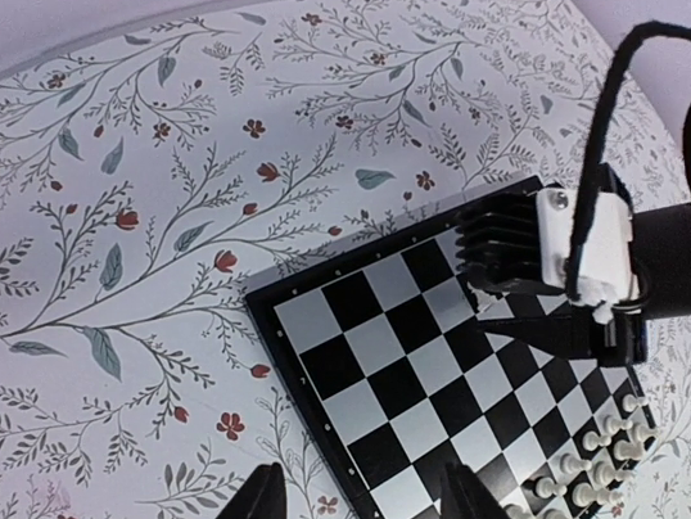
Alignment to the white pawn @ [547, 487], two components please: lateral and vertical.
[A] right: 14 centimeters and down: 18 centimeters
[B] left: 14 centimeters and down: 18 centimeters
[C] right: 14 centimeters and up: 18 centimeters
[D] left: 14 centimeters and up: 18 centimeters
-> A
What left-right shift would put the TCP in line with the chessboard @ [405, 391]?
[A] right: 3 centimeters
[B] left: 3 centimeters
-> A
Tell me how much farther the gripper must advance to line up with the white pawn @ [547, 487].
[A] 12 centimeters
[B] 16 centimeters
-> A
How far away along the pointing direction is the chessboard from the gripper fingertips?
[A] 3 centimeters
[B] 32 centimeters
[C] 7 centimeters
[D] 15 centimeters
-> D
